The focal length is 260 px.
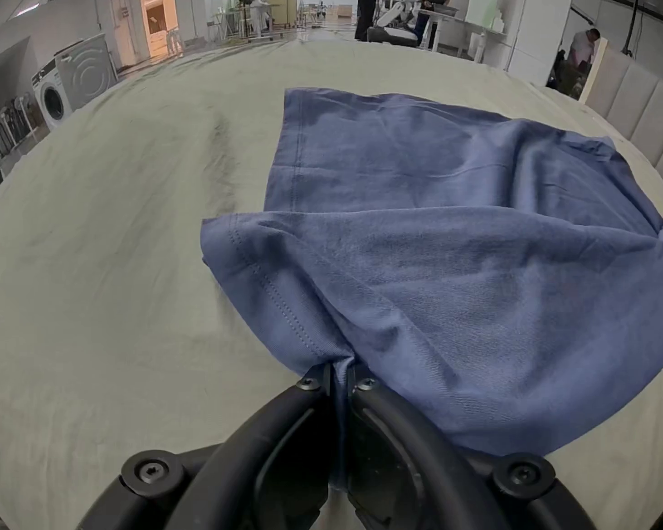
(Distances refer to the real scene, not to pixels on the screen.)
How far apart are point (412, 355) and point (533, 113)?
51.7 cm

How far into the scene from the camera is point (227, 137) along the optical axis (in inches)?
7.69

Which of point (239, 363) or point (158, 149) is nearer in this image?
point (239, 363)

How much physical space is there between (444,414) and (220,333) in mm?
98

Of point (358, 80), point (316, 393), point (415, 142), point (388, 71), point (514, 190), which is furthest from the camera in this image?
point (388, 71)

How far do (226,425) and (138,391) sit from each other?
0.148 feet

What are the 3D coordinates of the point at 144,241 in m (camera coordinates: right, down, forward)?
(-0.114, -0.013, 0.131)

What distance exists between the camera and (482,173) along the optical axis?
0.162 metres

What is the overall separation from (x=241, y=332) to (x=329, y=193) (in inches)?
3.72

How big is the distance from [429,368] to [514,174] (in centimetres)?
17.6

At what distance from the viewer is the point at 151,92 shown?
33.5 cm

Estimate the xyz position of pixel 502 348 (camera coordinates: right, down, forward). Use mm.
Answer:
(75, 38, 94)

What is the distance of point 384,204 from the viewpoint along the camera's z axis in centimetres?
15.1

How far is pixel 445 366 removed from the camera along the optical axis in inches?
3.63

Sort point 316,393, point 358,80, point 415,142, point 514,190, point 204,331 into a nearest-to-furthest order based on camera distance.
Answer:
point 316,393 < point 204,331 < point 514,190 < point 415,142 < point 358,80

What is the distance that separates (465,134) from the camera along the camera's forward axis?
7.91 inches

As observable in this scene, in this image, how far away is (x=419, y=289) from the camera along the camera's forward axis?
4.35 inches

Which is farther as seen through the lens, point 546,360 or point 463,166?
point 463,166

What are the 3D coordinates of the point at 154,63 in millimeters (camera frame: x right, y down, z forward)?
(-3585, -3967, 3267)

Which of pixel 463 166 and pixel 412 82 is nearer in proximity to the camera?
pixel 463 166

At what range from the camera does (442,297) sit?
0.108m

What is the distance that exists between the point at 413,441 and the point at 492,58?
14.370 feet

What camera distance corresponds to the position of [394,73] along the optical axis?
13.67 inches
